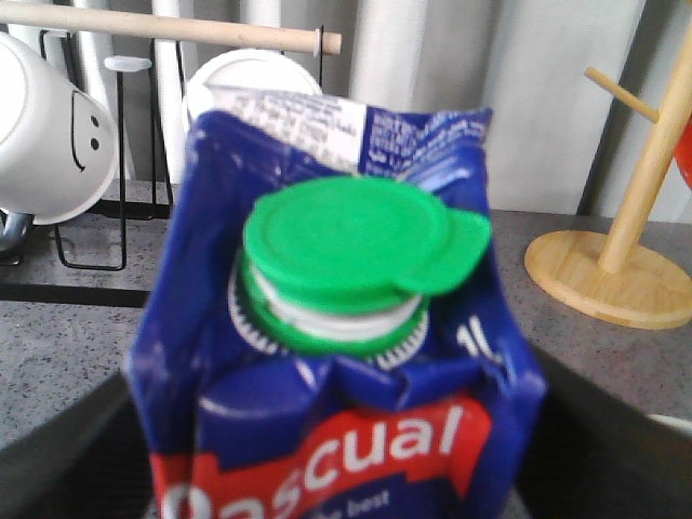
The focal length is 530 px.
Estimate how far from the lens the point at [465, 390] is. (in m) 0.071
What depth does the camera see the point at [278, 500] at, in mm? 69
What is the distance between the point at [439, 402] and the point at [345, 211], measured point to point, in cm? 2.9
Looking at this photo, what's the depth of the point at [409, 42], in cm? 44.4
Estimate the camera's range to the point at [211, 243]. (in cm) 7.5
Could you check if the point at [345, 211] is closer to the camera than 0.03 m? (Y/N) N
